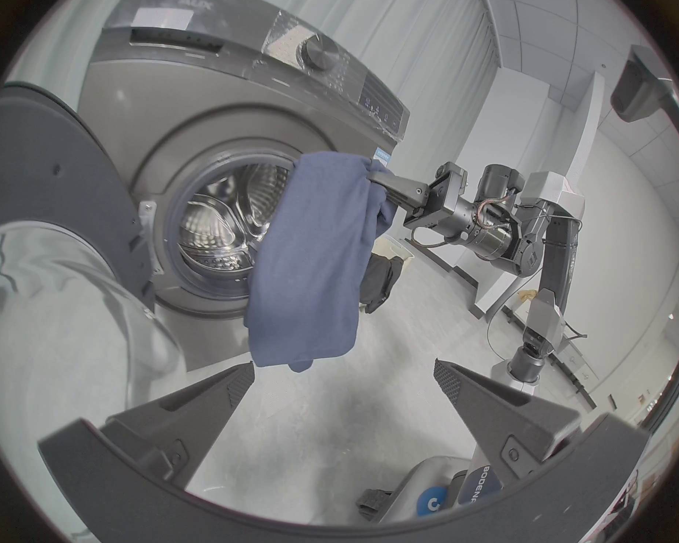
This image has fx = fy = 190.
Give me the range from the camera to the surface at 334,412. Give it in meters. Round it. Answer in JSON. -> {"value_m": 0.56}
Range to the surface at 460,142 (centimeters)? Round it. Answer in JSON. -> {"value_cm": 173}
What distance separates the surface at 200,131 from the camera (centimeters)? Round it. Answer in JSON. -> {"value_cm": 18}
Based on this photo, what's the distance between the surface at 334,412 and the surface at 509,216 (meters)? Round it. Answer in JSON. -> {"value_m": 0.70}
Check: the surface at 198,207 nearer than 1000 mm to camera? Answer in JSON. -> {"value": true}
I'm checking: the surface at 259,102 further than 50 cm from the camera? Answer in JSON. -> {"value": false}
